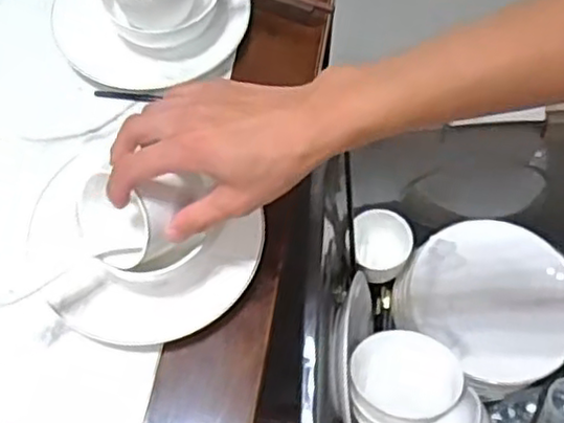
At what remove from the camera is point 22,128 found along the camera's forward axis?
62.6 centimetres

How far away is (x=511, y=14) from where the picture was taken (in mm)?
391

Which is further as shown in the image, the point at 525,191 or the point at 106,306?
the point at 525,191

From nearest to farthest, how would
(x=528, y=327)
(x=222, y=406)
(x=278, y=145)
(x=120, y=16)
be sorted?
(x=278, y=145), (x=222, y=406), (x=120, y=16), (x=528, y=327)

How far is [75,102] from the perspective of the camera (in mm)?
641

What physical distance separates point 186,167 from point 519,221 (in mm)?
516

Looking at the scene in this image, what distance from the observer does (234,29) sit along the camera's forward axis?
2.162 ft

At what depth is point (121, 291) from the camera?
21.40 inches

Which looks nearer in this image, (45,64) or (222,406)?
(222,406)

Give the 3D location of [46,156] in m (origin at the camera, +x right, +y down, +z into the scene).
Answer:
(-0.208, -0.049, 0.612)

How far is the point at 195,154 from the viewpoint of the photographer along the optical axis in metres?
0.442

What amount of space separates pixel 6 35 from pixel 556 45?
20.26 inches

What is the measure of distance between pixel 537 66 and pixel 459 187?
0.437 metres

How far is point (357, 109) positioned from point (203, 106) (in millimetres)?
103

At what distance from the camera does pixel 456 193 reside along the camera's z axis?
2.696 feet

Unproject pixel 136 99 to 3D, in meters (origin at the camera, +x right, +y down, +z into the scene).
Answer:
(-0.133, -0.102, 0.632)

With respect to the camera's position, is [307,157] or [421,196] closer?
[307,157]

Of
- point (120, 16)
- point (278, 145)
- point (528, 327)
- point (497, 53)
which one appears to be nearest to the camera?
point (497, 53)

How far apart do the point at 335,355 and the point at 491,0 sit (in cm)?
149.9

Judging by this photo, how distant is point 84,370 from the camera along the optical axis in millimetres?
527

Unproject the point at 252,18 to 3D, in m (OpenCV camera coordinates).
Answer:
(-0.029, -0.189, 0.684)

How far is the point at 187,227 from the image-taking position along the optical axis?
0.484m

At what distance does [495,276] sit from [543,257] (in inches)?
2.38
